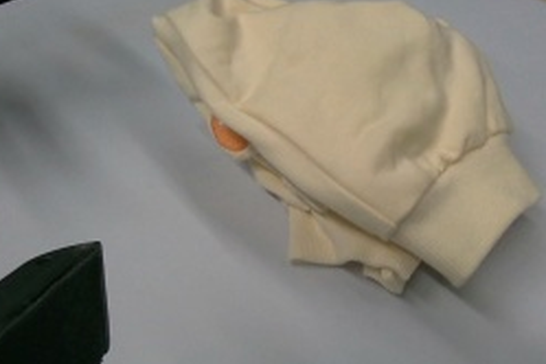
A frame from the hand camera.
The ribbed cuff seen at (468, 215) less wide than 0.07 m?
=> Yes.
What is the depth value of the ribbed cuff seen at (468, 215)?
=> 7.8 in.
